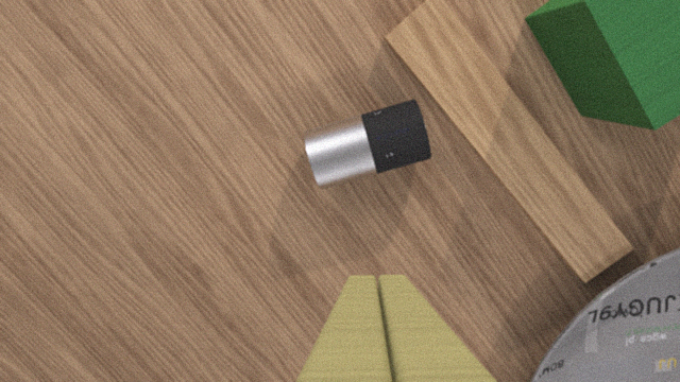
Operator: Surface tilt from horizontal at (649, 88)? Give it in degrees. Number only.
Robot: 0
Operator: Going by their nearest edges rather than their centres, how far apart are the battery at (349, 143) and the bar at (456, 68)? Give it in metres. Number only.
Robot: 0.01
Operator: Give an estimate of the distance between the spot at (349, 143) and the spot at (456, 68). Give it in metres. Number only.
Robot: 0.07
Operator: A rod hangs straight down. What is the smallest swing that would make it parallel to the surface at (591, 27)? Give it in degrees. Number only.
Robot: 0
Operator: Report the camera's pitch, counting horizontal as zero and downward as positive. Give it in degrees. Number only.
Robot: 75
